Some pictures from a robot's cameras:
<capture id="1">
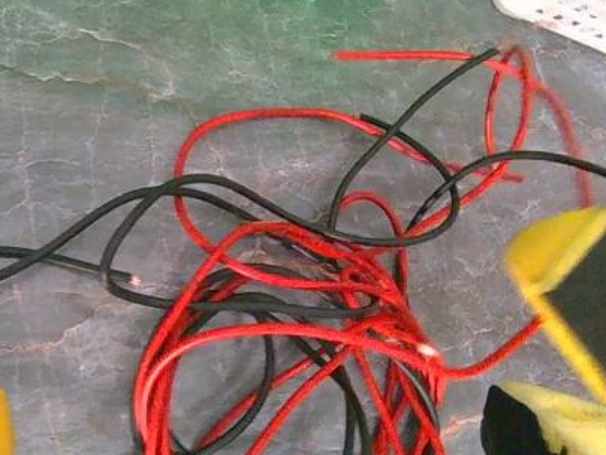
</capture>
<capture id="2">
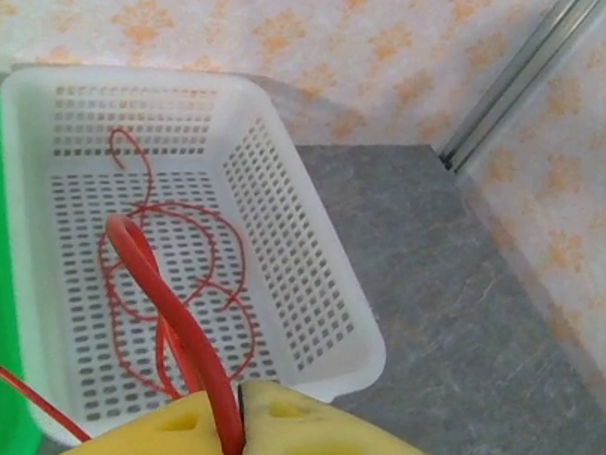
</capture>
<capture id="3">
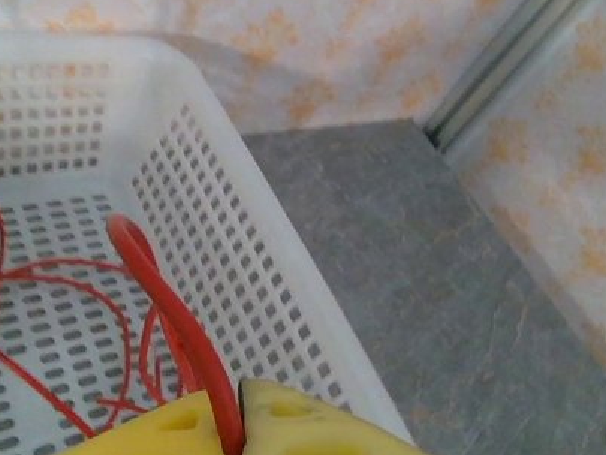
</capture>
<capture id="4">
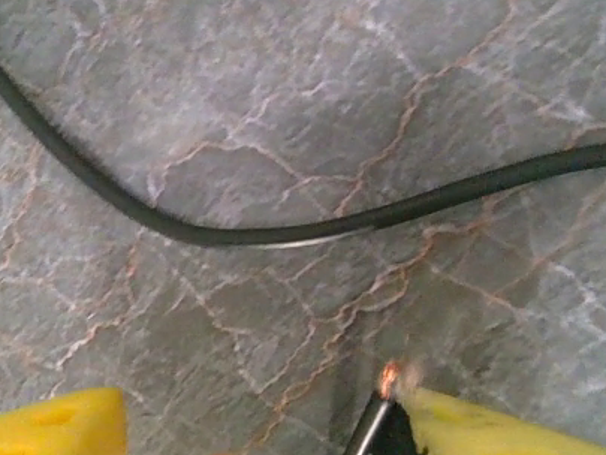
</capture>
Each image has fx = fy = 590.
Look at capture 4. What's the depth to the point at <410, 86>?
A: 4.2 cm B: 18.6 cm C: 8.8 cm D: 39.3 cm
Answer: C
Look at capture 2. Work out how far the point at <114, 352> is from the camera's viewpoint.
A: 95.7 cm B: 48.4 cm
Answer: B
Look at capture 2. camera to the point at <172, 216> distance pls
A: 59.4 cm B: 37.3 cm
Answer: A
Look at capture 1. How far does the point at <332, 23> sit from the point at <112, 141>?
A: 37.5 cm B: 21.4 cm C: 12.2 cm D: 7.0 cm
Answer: C
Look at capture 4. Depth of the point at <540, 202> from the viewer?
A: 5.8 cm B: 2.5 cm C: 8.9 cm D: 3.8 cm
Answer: C
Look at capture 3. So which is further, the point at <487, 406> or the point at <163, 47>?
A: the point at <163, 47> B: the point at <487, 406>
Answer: B
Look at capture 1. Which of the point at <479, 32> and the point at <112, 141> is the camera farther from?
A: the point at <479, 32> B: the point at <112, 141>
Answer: A
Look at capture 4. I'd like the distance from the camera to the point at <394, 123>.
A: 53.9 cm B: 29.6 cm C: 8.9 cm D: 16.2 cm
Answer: C
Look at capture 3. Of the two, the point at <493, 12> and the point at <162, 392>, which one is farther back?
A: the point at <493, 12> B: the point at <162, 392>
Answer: A
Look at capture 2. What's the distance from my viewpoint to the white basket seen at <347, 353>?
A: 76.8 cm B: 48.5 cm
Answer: B
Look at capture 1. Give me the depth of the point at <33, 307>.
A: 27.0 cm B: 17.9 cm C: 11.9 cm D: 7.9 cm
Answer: B
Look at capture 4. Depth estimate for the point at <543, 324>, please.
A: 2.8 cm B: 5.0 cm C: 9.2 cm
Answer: C
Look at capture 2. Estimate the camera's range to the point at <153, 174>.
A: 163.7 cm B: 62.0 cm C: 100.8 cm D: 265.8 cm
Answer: B
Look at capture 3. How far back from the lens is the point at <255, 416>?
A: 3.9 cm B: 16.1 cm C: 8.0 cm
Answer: C
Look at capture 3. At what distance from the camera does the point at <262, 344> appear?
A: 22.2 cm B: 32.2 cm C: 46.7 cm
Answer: B
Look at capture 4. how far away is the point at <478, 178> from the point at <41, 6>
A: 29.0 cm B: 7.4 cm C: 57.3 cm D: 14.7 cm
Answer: B
